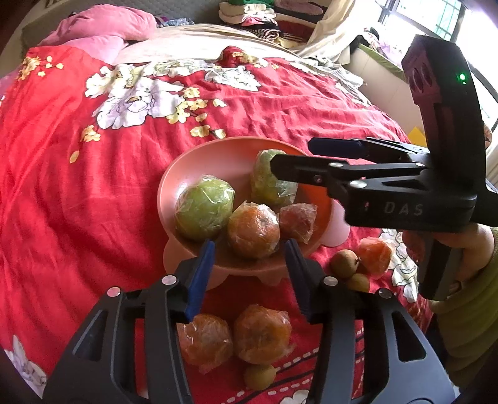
How wide does the hand have to open to take the green fruit near [203, 209]? Tell me briefly.
Answer:
Best guess: 1.5 inches.
What's the z-distance of the red fruit near [374, 254] from the camera? Tell me briefly.
Answer:
Maybe 5.6 inches.
Estimate how far the pink bowl near [229, 159] lies from the red quilt near [92, 134] in the physical scene. Tell me briefly.
Answer:
Roughly 6.9 inches.
Which has the larger distance to the camera, the pink bowl near [229, 159] or the green fruit near [203, 209]? Tell me briefly.
Answer:
The pink bowl is more distant.
Please tell me the depth of the red quilt near [92, 134] as seen from the camera. Tell me briefly.
Answer:
Somewhere near 6.5 inches.
